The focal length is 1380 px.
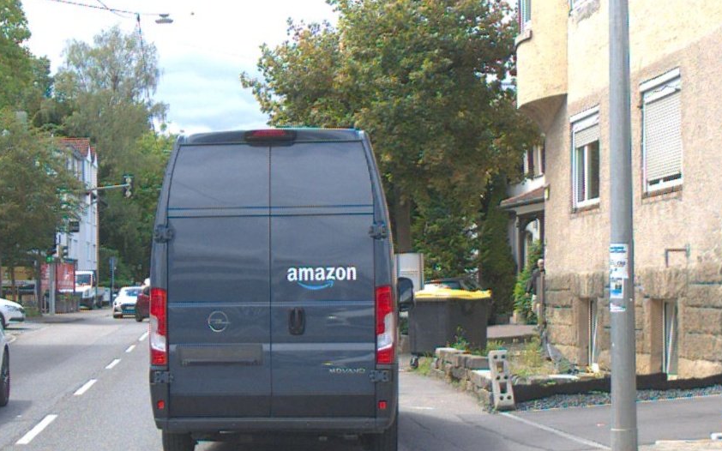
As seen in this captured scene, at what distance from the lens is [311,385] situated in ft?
35.6

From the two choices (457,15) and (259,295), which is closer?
(259,295)

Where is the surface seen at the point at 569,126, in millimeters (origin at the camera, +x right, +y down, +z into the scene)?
(3548, -1607, 24321)

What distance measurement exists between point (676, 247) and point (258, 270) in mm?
9757

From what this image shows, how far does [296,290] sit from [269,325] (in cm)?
34

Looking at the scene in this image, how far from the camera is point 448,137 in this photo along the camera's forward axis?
31.8 metres

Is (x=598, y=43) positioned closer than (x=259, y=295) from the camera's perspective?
No

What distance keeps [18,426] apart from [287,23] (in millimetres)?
17144

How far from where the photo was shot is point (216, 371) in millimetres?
10880

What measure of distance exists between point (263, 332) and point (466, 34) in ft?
63.6

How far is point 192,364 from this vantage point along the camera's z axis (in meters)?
11.0

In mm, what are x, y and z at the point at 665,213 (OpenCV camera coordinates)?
(4214, -151, 19800)

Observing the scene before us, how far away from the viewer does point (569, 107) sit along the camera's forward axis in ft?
79.7

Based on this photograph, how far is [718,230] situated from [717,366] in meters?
1.64

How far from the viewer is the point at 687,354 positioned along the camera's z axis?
18.9 meters

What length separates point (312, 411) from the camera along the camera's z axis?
427 inches

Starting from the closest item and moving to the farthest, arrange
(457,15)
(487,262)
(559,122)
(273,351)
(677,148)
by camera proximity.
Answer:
(273,351) → (677,148) → (559,122) → (457,15) → (487,262)

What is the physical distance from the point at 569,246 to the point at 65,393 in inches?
373

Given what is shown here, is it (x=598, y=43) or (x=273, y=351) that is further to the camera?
(x=598, y=43)

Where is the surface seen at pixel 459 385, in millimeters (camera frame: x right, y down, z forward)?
(1343, 2104, 19238)

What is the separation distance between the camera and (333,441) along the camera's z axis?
11741 millimetres

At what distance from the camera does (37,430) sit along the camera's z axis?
14283 millimetres

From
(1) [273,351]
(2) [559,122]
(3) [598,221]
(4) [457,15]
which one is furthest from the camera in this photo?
(4) [457,15]
